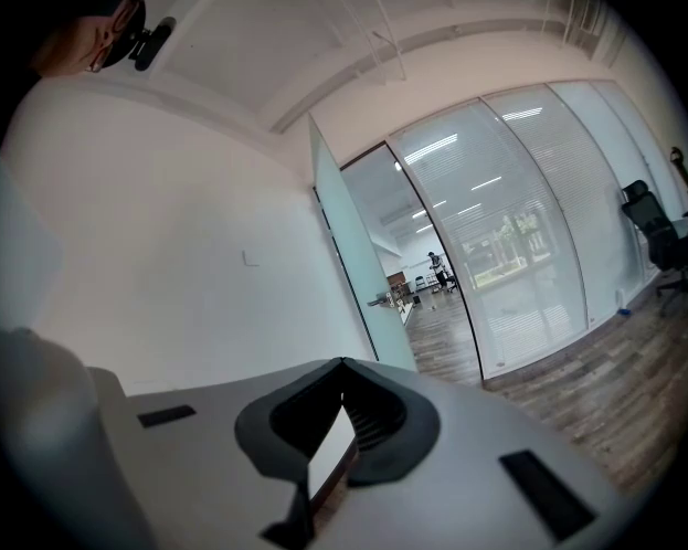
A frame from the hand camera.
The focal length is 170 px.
I need to know which of point (364, 146) and point (361, 266) is farther from the camera.
Options: point (361, 266) | point (364, 146)

point (364, 146)

Estimate the camera's range to point (253, 368).
Options: 0.34 m | 0.65 m | 1.23 m | 0.18 m

0.65 m

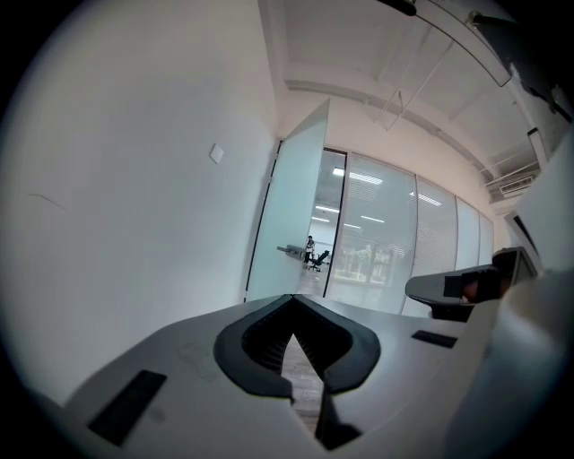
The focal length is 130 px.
I need to know which of point (379, 175) and point (231, 273) is farther from the camera.
Options: point (379, 175) | point (231, 273)

point (379, 175)

Estimate the camera's range to point (267, 120).
Options: 1.96 m | 1.20 m

1.20 m

